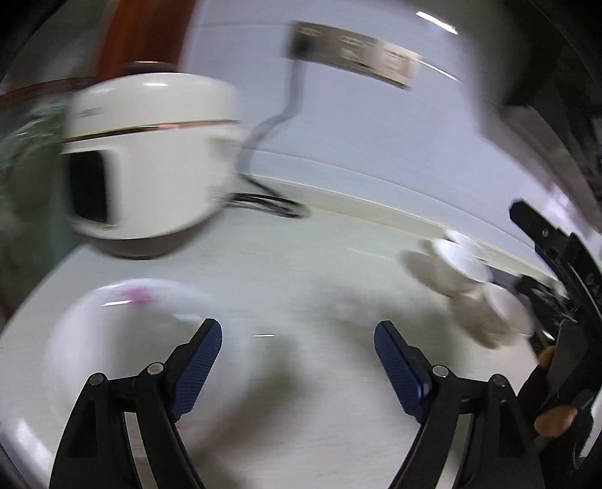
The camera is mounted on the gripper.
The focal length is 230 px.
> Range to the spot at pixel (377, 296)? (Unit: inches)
about 10.5 inches
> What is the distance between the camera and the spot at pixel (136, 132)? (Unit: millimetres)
about 140 millimetres
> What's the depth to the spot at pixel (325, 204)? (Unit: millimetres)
about 450 millimetres
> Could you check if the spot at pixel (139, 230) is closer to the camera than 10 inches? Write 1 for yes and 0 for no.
1
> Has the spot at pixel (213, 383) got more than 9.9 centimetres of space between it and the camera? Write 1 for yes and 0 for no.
1
